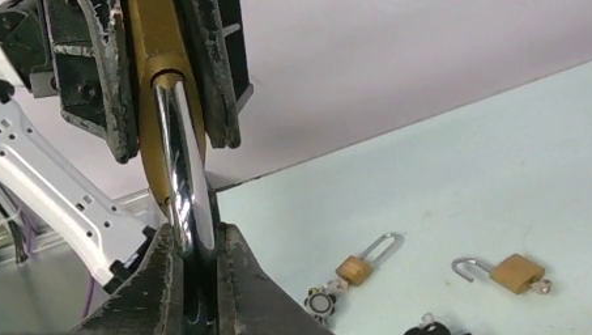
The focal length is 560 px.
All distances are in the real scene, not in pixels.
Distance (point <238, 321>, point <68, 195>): 454 mm.
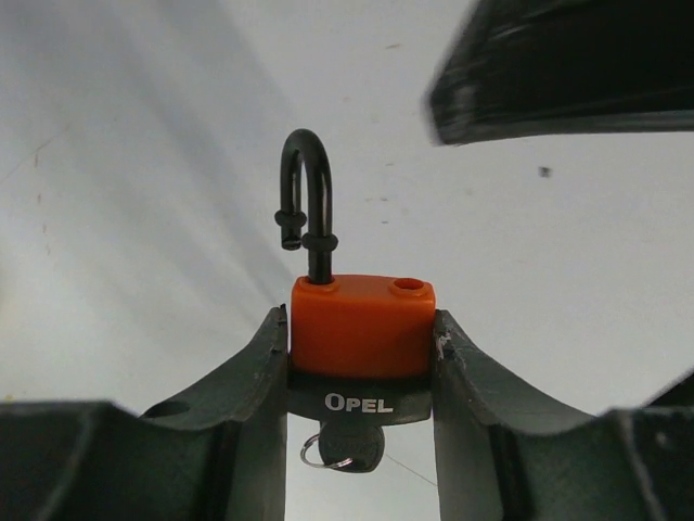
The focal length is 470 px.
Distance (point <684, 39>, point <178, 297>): 239 mm.
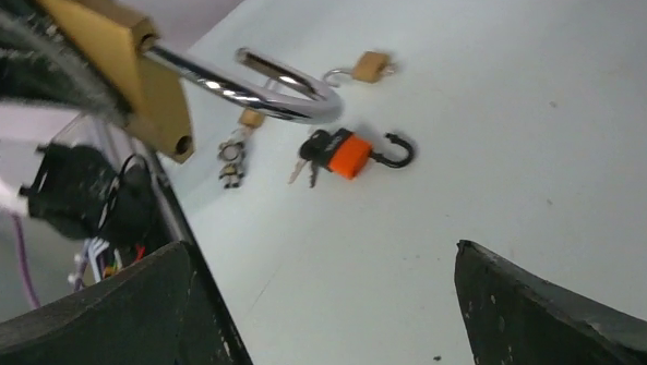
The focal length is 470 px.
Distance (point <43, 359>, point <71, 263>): 622 mm.
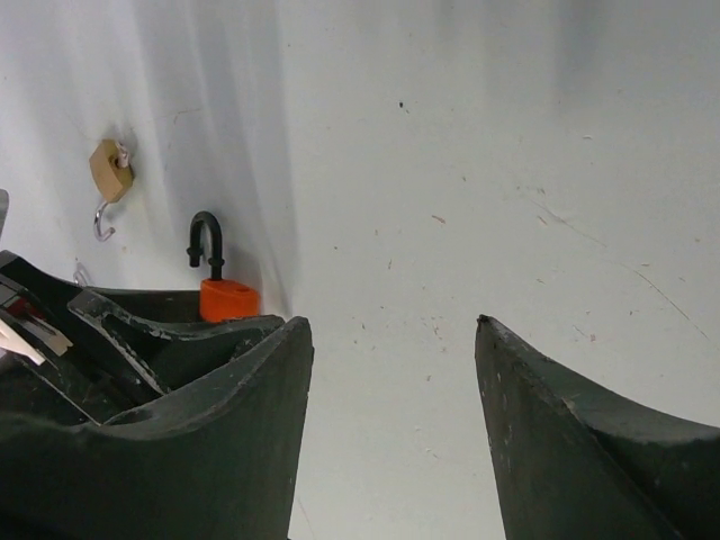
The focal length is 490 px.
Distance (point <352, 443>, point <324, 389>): 37 mm.
